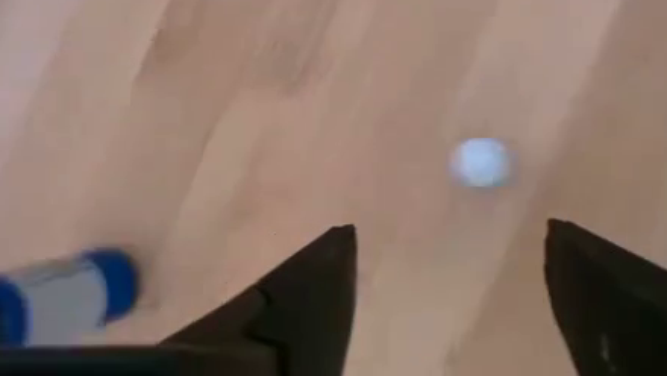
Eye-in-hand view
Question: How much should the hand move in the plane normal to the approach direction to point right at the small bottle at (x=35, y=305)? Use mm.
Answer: 150 millimeters to the left, then 64 millimeters down

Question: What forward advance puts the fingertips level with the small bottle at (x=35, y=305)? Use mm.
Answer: 56 millimeters

